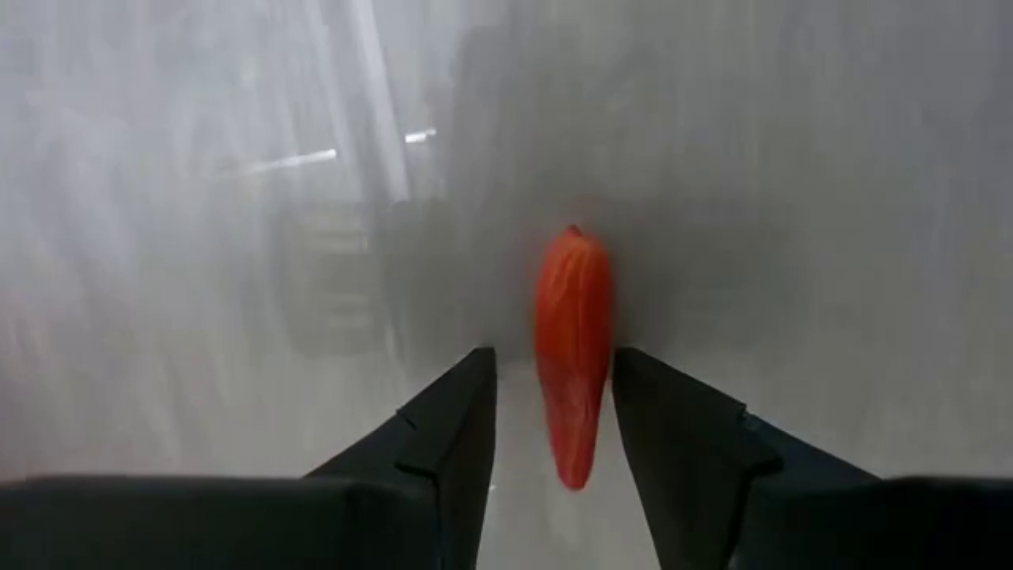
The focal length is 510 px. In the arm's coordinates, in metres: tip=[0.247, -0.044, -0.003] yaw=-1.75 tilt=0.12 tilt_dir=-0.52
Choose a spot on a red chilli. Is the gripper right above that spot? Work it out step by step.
Red chilli: at (573, 323)
Where the gripper would land: (558, 379)
Error right in the image ≈ 0.001 m
Error up in the image ≈ 0.015 m
Image right, in the arm's axes = (cos(yaw), sin(yaw)) = (cos(-1.75), sin(-1.75)) = (-0.178, -0.984)
Image up, in the arm's axes = (-sin(yaw), cos(yaw)) = (0.984, -0.178)
Move = error right × image right + error up × image up = 0.001 × (-0.178, -0.984) + 0.015 × (0.984, -0.178) = (0.015, -0.004) m
Goal = tip + move = (0.247, -0.044) + (0.015, -0.004) = (0.262, -0.048) m
Distance to move = √(0.015² + (-0.004)²) = 0.016 m
Lined up (within 0.02 m)? 0.016 < 0.02, so yes
